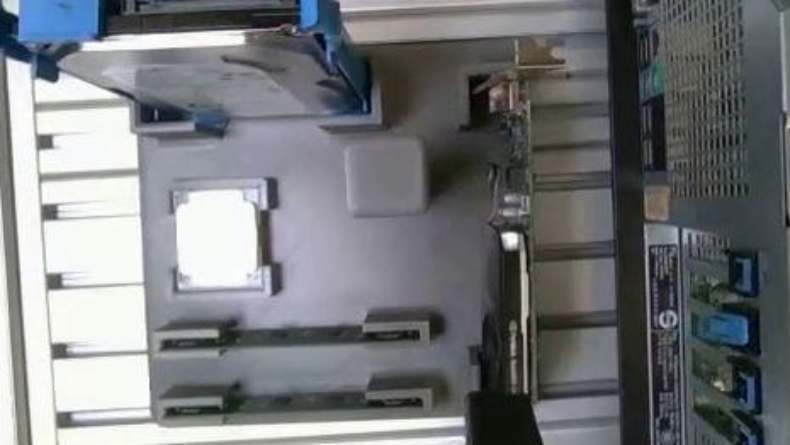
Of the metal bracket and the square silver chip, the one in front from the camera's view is the metal bracket.
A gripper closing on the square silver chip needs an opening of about 2 inches.
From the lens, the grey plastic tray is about 15 inches away.
